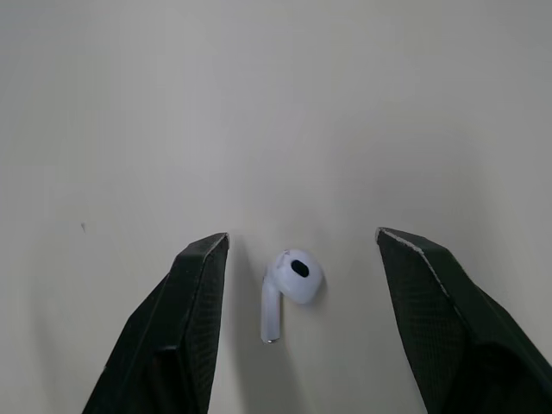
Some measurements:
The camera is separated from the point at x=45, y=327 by 11.7 centimeters.
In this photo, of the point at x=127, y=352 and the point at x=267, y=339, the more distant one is the point at x=267, y=339.
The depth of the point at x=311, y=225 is 11.1 centimeters.
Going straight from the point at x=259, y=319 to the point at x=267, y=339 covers 0.7 centimeters.
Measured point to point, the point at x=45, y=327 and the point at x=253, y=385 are 7.6 centimeters apart.
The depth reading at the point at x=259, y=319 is 11.0 centimeters.
